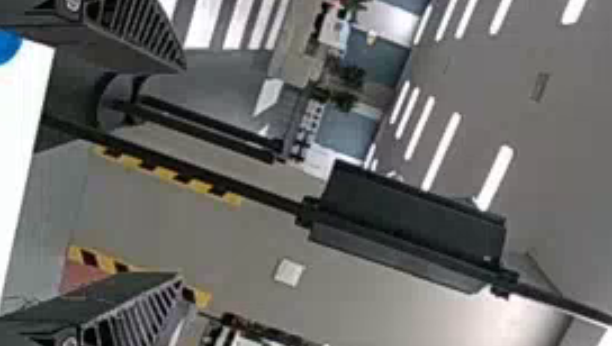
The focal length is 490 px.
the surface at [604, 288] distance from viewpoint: 234cm.
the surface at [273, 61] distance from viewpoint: 665cm.
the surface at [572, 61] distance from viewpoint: 367cm.
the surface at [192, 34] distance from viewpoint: 331cm.
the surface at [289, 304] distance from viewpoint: 264cm.
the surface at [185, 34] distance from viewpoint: 319cm.
